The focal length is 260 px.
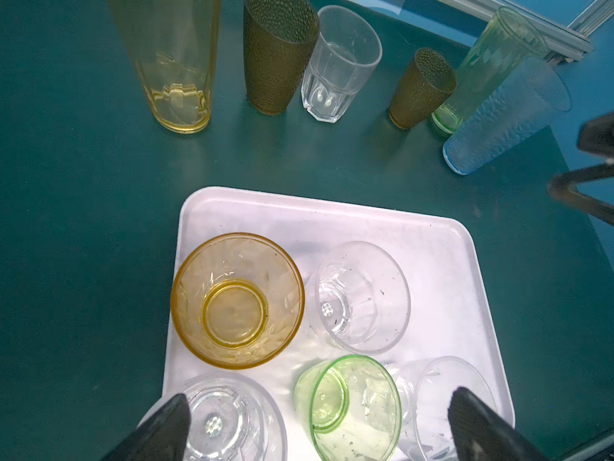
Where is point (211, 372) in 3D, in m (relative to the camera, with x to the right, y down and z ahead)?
(-0.082, 0.115, 0.217)

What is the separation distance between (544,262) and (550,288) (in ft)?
0.136

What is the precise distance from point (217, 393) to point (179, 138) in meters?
0.243

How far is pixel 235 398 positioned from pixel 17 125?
0.299 meters

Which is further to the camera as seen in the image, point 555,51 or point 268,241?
point 555,51

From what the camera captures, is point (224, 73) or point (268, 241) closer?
point (268, 241)

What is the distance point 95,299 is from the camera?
0.217m

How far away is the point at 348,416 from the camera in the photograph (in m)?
0.233

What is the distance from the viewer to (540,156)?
1.746ft

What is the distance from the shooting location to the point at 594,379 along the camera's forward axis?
0.360 meters

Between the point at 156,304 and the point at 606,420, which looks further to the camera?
the point at 606,420

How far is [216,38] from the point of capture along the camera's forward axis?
232 mm

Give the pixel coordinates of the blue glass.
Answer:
(501,119)

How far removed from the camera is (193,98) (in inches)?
10.39

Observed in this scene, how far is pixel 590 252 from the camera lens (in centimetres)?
47.3

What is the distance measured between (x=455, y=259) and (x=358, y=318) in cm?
18.1

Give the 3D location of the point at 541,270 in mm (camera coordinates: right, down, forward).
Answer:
(392, 63, 407)

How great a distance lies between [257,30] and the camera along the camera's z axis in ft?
0.848
